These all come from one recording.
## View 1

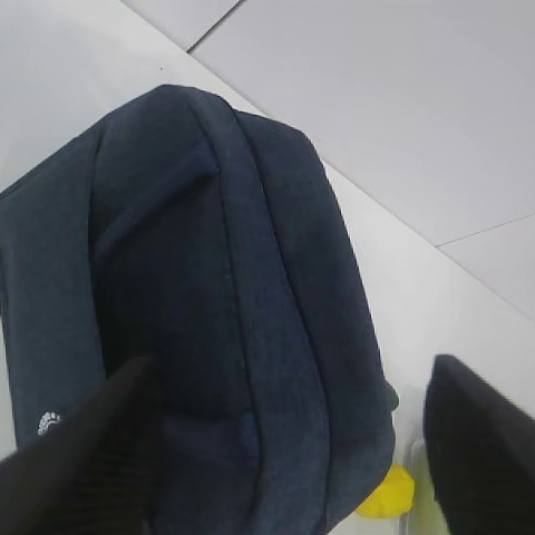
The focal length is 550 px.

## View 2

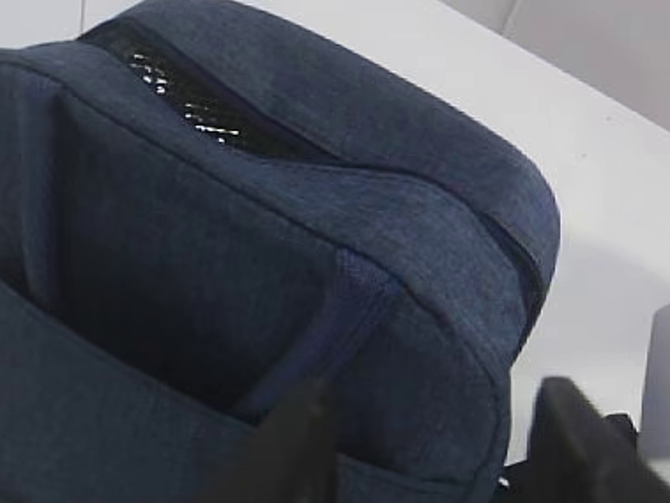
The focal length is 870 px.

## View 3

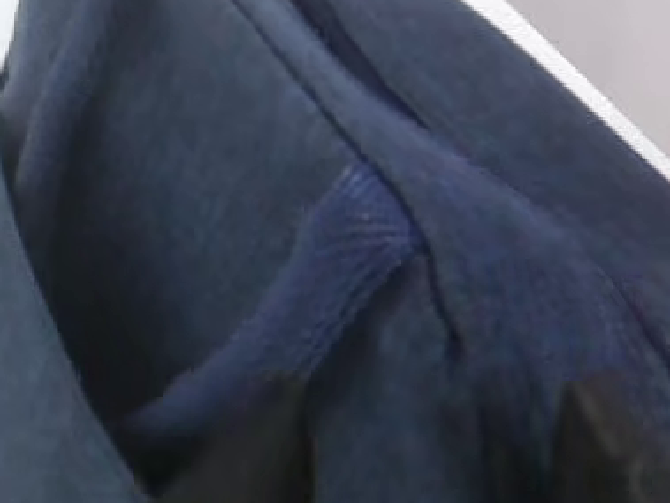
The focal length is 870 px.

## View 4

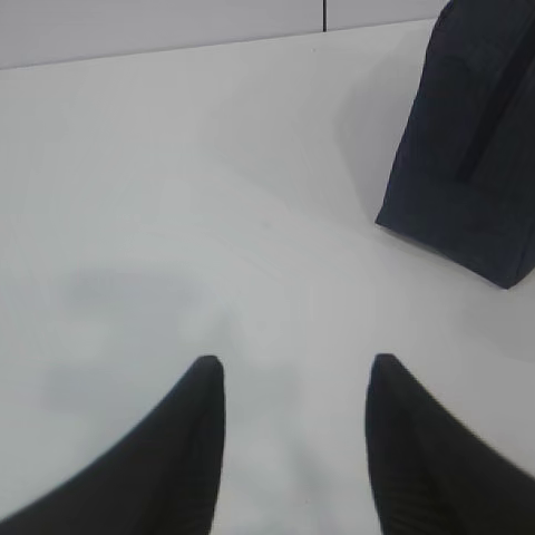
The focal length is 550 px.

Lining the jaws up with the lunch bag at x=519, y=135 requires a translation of 148 mm right and 13 mm up.
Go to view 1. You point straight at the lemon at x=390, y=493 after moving 88 mm right and 296 mm down.
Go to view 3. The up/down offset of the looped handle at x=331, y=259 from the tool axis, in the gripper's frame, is 20 mm up.
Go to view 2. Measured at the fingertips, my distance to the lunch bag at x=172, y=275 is 172 mm.
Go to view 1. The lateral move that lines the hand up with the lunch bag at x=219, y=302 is 29 mm left.
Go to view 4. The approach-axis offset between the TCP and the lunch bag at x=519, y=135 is 259 mm.
